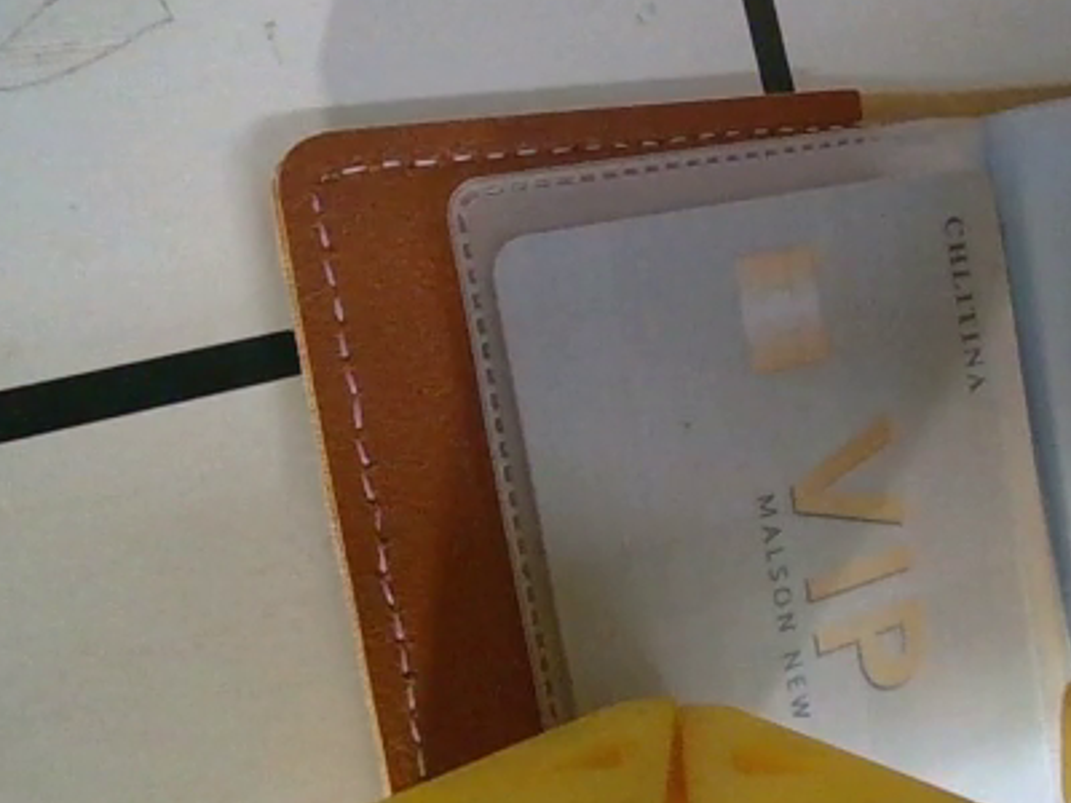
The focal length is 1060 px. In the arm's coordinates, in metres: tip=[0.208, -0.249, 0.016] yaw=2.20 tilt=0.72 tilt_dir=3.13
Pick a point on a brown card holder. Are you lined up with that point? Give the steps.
Brown card holder: pixel (362, 196)
Going straight down, the gripper lands at: (631, 734)
Gap right in the picture ≈ -0.028 m
Gap up in the picture ≈ 0.049 m
Picture right, in the arm's axes = (cos(yaw), sin(yaw)) = (cos(2.20), sin(2.20)) = (-0.589, 0.808)
Picture up, in the arm's axes = (-sin(yaw), cos(yaw)) = (-0.808, -0.589)
Move = gap right × picture right + gap up × picture up = -0.028 × (-0.589, 0.808) + 0.049 × (-0.808, -0.589) = (-0.023, -0.051) m
New position = tip + move = (0.208, -0.249) + (-0.023, -0.051) = (0.185, -0.300) m
Length of the move = √((-0.023)² + (-0.051)²) = 0.056 m
Lined up (within 0.02 m)? 0.056 ≥ 0.02, so no
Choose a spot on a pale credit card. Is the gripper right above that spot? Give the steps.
Pale credit card: pixel (767, 389)
Going straight down, the gripper lands at: (631, 734)
Gap right in the picture ≈ 0.010 m
Gap up in the picture ≈ 0.034 m
Picture right, in the arm's axes = (cos(yaw), sin(yaw)) = (cos(2.20), sin(2.20)) = (-0.589, 0.808)
Picture up, in the arm's axes = (-sin(yaw), cos(yaw)) = (-0.808, -0.589)
Move = gap right × picture right + gap up × picture up = 0.010 × (-0.589, 0.808) + 0.034 × (-0.808, -0.589) = (-0.033, -0.012) m
New position = tip + move = (0.208, -0.249) + (-0.033, -0.012) = (0.175, -0.261) m
Length of the move = √((-0.033)² + (-0.012)²) = 0.035 m
Lined up (within 0.02 m)? 0.035 ≥ 0.02, so no
